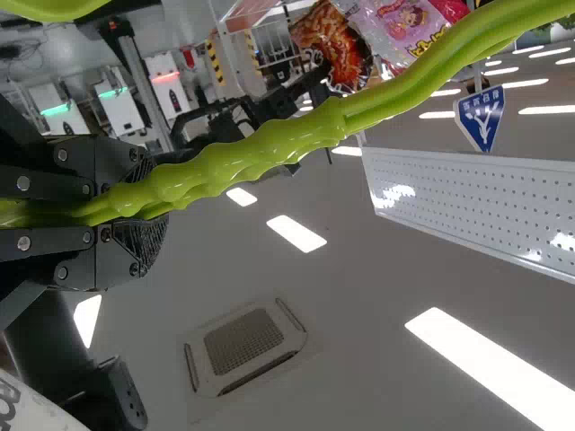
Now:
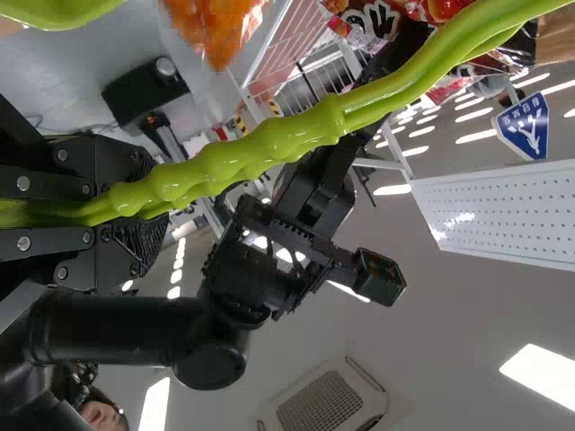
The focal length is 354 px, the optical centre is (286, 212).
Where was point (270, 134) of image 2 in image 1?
moved
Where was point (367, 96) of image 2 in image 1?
moved
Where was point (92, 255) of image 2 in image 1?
on the gripper
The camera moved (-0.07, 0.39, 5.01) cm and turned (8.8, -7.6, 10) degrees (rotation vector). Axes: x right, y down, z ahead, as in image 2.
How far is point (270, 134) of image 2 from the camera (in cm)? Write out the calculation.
In image 1: it moved, so can't triangulate
Depth ≈ 13.0 cm
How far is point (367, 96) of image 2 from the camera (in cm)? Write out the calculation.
In image 1: it moved, so can't triangulate
Depth ≈ 13.0 cm
